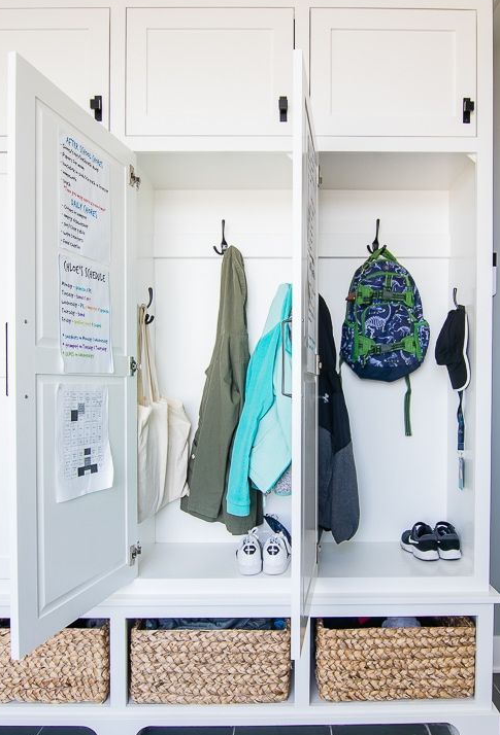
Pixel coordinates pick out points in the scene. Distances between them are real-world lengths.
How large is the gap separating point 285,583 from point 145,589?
17.4 inches

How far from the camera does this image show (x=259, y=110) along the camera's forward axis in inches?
62.6

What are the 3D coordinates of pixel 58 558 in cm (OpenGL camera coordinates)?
(-49, -49, -132)

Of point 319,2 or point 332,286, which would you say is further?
point 332,286

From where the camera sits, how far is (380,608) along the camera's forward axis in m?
1.58

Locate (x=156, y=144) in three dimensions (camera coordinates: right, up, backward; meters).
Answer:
(-0.29, 0.70, -1.61)

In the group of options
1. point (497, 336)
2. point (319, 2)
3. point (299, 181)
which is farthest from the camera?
point (497, 336)

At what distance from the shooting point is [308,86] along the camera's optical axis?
153cm

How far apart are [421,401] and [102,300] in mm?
1254

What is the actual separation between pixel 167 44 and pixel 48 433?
4.07ft

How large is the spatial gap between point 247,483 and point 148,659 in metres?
0.62

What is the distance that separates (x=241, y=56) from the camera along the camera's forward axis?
159 cm

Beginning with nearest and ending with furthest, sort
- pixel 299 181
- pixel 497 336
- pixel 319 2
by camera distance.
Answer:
1. pixel 299 181
2. pixel 319 2
3. pixel 497 336

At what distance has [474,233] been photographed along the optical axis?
1.65 metres

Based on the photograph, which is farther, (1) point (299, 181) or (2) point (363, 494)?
(2) point (363, 494)

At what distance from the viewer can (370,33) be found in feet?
5.20

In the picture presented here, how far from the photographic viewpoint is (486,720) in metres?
1.57

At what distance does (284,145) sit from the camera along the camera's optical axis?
1596 millimetres

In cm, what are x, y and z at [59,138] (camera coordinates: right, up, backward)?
(-48, 57, -129)

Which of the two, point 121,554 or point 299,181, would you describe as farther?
point 121,554

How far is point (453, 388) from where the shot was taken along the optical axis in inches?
70.7

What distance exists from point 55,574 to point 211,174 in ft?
4.44

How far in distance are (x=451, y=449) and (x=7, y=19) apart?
210 cm
